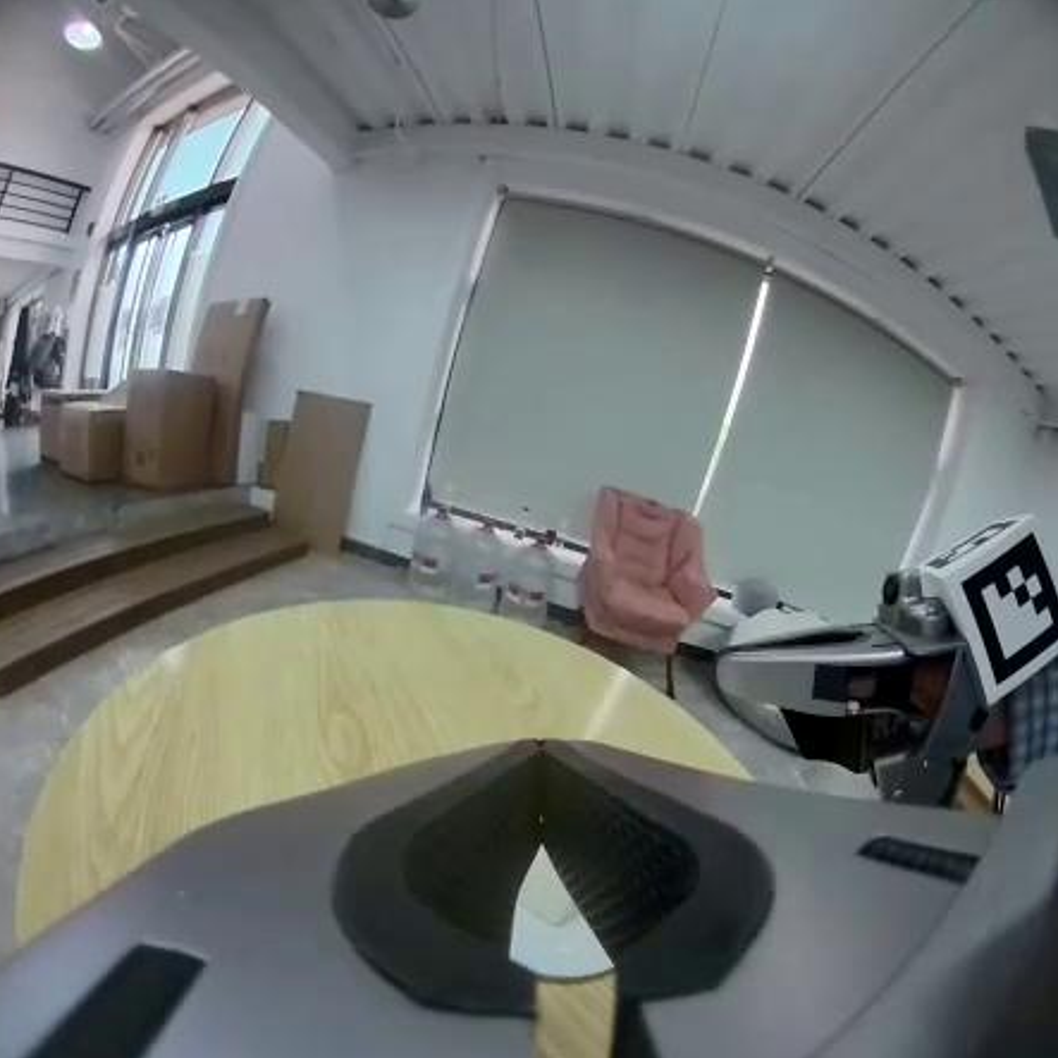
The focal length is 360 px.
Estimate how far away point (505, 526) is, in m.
2.100
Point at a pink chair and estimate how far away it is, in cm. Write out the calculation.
Location: (646, 583)
Endpoints: (585, 564), (699, 613)
Size in pixels = √((699 − 585)² + (613 − 564)²) = 124 px
Real size ≈ 56.2 cm
Distance = focal length × real size / size in pixels = 360 × 56.2 / 124 = 163.2 cm
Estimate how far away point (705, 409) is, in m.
1.853
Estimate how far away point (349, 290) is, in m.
1.696
